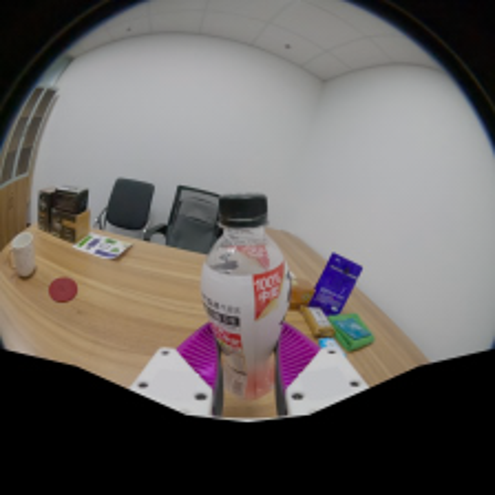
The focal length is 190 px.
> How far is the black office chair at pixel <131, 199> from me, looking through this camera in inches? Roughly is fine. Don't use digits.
fifty inches
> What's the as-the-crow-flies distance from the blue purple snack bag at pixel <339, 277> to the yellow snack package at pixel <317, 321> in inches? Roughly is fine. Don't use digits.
seven inches
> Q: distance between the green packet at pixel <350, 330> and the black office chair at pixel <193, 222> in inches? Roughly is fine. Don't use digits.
forty-two inches
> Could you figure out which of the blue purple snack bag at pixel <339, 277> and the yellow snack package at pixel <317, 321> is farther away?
the blue purple snack bag
